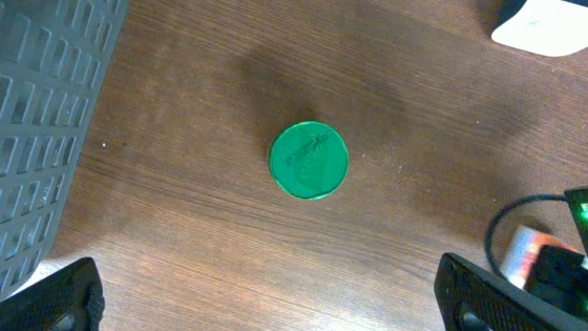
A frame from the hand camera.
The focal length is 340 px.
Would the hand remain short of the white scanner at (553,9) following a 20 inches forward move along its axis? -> nope
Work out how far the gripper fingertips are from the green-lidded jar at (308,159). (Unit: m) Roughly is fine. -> 0.20 meters
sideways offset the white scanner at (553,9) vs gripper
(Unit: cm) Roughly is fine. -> 26 centimeters to the right
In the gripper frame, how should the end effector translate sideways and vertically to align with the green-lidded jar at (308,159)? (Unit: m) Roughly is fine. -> 0.03 meters to the right, then 0.06 meters down
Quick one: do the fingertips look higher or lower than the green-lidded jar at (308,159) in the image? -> lower
